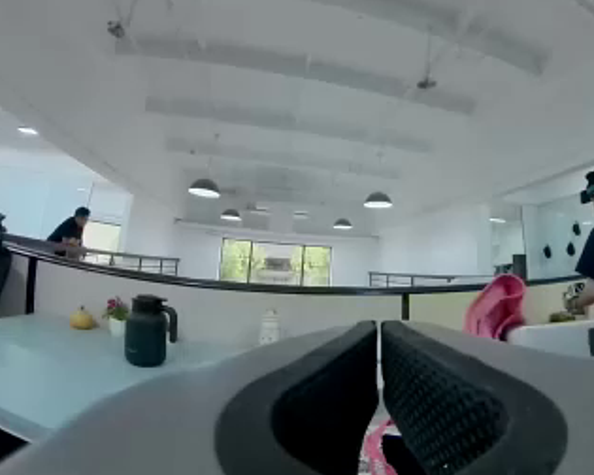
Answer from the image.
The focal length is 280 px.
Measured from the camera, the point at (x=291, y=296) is 4 feet away.
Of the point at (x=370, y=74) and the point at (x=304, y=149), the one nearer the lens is the point at (x=370, y=74).
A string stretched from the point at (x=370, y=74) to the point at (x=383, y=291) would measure 11 feet.
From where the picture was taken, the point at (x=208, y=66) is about 12 feet away.
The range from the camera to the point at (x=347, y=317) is 4 feet.
